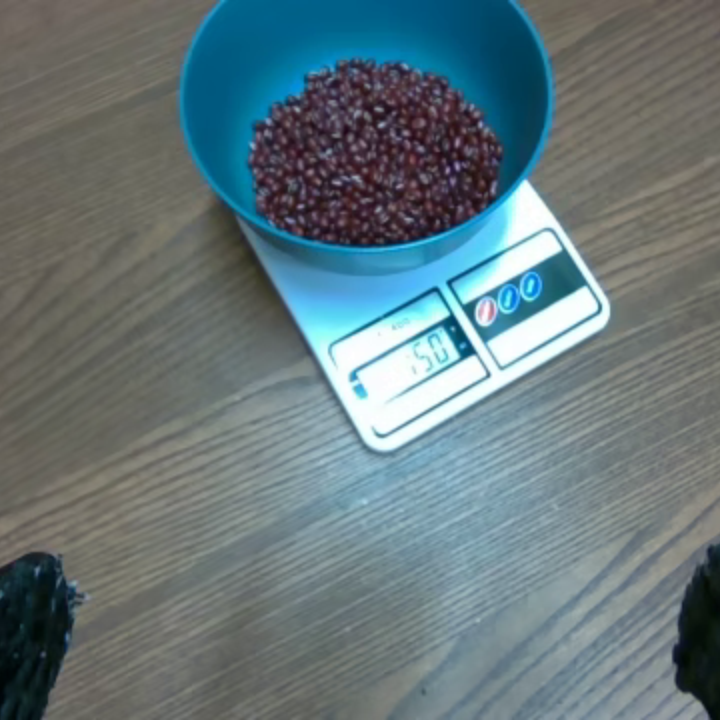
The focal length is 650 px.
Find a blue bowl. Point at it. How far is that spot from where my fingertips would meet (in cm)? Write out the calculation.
Where the fingertips would meet: at (380, 591), depth ≈ 9.5 cm
Blue bowl: at (267, 41), depth ≈ 33.5 cm
Forward = object depth − fingertip depth = 33.5 − 9.5 = 24.0 cm
Right of the fingertips ≈ -6.1 cm
Down from the fingertips ≈ -20.0 cm
Straight-line distance = √(forward² + right² + down²) = √(24.0² + (-6.1)² + (-20.0)²) = 31.8 cm
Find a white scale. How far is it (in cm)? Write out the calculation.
Location: (431, 333)
Edge pixels: (309, 344), (547, 208)
Apparent size = √((547 − 309)² + (344 − 208)²) = 274 px
Physical size ≈ 15.2 cm
Depth = focal length × physical size ÷ apparent size = 650 × 15.2 ÷ 274 = 36.1 cm
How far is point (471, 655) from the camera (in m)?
0.314
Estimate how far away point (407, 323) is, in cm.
34.4
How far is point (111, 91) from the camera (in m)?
0.414
